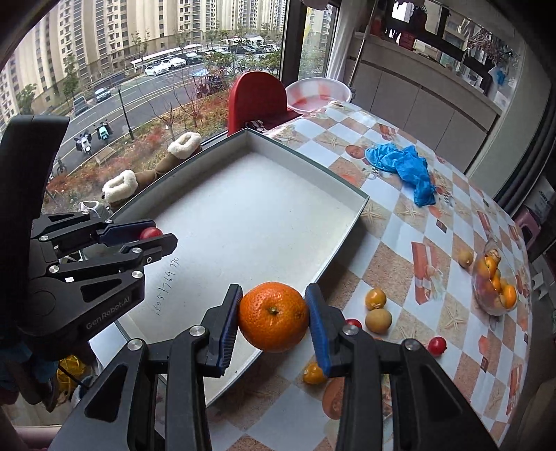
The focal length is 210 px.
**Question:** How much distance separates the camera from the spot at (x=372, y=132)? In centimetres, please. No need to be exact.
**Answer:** 43 centimetres

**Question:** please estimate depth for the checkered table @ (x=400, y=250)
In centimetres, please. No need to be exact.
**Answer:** 24 centimetres

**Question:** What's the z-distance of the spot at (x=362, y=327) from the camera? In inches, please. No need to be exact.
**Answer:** 7 inches

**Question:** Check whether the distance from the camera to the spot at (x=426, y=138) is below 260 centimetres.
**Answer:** Yep

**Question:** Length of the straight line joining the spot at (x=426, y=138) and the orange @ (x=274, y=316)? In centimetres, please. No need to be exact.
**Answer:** 166 centimetres

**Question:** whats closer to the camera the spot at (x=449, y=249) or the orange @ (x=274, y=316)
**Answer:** The orange @ (x=274, y=316)

